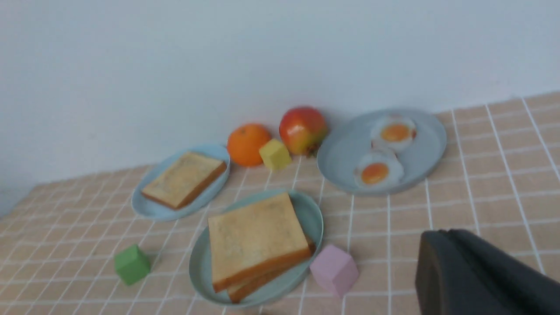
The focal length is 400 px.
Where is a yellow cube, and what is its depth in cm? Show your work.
Position in the image: (274, 154)
Opposite edges: (268, 142), (281, 168)
Size in pixels = sqrt((281 - 268)**2 + (168 - 142)**2) = 29 px
Actual size ~ 4.9 cm
Distance = focal length * actual size / size in pixels = 400 * 4.9 / 29 = 67.6 cm
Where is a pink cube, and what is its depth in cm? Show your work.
Position in the image: (333, 267)
Opposite edges: (316, 257), (353, 283)
Size in pixels = sqrt((353 - 316)**2 + (283 - 257)**2) = 45 px
Actual size ~ 4.9 cm
Distance = focal length * actual size / size in pixels = 400 * 4.9 / 45 = 43.6 cm
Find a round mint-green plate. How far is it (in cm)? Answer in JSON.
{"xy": [285, 283], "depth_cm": 47.4}
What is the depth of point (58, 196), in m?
0.88
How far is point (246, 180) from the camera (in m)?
0.68
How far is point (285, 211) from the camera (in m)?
0.51
